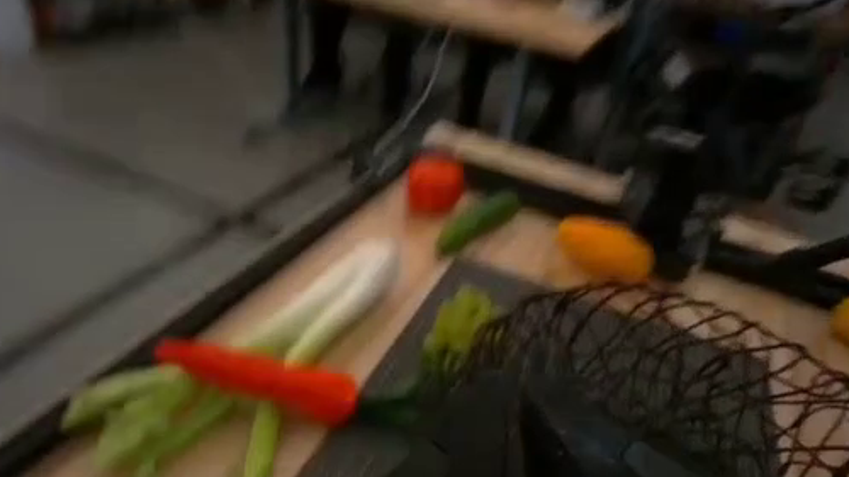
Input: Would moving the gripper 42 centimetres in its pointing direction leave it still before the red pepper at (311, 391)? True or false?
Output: false
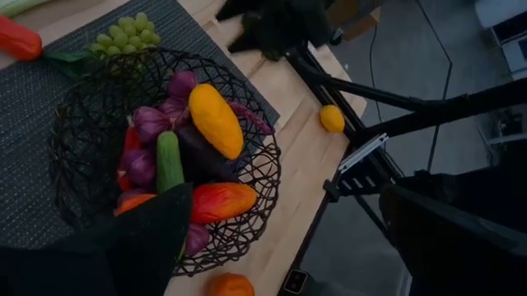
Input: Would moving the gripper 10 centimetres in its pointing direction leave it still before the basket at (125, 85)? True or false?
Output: true
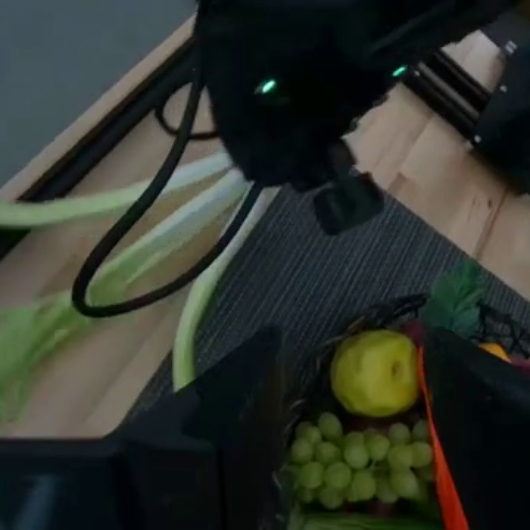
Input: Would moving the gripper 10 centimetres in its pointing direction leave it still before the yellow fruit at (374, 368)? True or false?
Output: true
